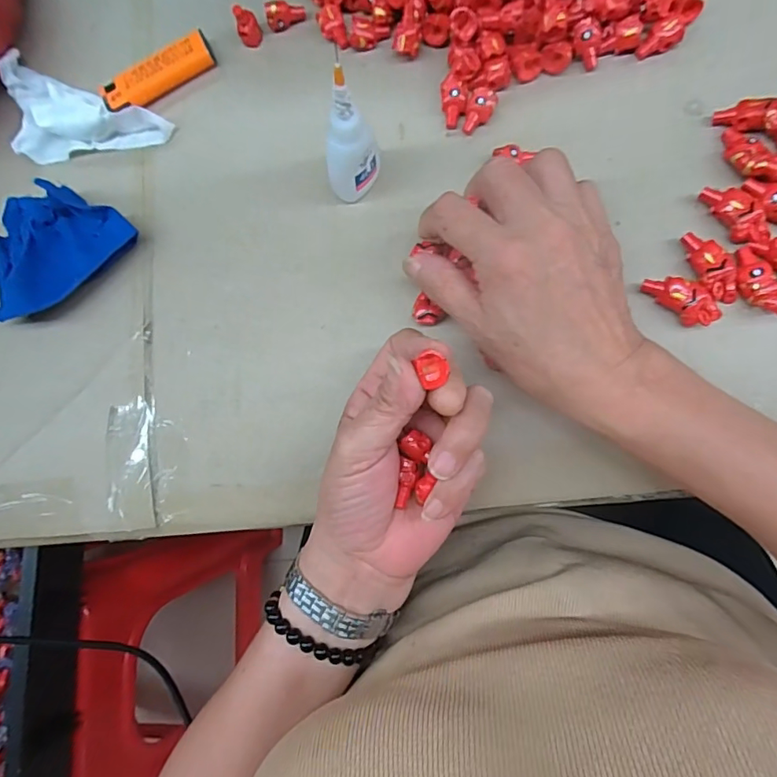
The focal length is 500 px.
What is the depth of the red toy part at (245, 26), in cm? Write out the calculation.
Endpoints: (237, 4), (254, 48)
Physical span ≈ 3.1 cm
Span in pixels = √((254 − 237)² + (48 − 4)²) = 47 px
Depth = focal length × physical span / span in pixels = 500 × 3.1 / 47 = 33.0 cm
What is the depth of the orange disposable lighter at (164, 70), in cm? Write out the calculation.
Endpoints: (107, 106), (209, 45)
Physical span ≈ 7.9 cm
Span in pixels = √((209 − 107)² + (106 − 45)²) = 119 px
Depth = focal length × physical span / span in pixels = 500 × 7.9 / 119 = 33.2 cm
